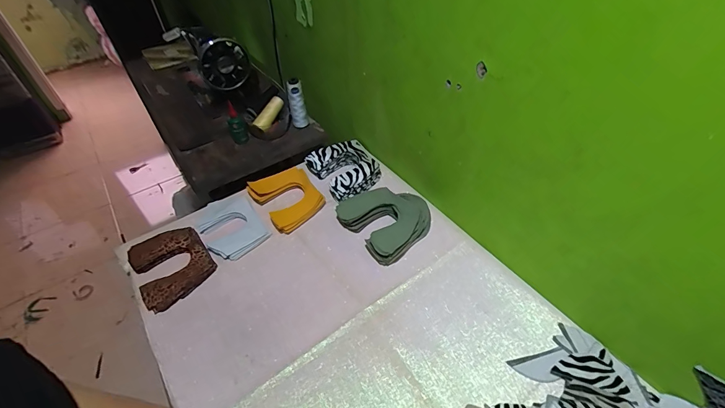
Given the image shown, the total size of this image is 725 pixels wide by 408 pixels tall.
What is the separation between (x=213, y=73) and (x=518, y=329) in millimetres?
986

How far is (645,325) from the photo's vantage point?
51.0 cm

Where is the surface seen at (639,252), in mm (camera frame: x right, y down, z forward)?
(382, 66, 495)

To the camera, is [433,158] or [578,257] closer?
[578,257]

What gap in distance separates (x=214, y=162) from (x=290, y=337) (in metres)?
0.598

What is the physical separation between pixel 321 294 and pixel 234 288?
16.8 cm

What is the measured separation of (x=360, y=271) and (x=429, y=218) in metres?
0.192

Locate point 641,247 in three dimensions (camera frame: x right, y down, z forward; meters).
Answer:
(0.383, 0.060, 0.492)

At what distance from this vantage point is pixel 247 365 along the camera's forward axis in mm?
593

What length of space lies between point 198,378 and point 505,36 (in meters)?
0.683

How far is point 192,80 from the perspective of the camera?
4.101ft

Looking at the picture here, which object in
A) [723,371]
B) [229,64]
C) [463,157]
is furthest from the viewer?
[229,64]

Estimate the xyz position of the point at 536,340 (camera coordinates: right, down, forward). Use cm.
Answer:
(28.7, 22.4, 59.0)

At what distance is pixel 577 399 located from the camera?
19.92 inches

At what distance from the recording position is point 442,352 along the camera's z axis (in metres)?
0.589

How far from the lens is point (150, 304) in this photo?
65.6 centimetres

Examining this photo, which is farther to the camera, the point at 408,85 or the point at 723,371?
the point at 408,85

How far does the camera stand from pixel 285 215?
31.05 inches

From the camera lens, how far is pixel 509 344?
593 mm

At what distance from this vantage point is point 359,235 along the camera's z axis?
778mm

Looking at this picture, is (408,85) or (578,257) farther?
(408,85)

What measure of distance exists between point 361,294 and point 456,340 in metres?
0.185

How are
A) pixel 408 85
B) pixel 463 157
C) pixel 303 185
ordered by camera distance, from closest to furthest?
pixel 463 157, pixel 408 85, pixel 303 185
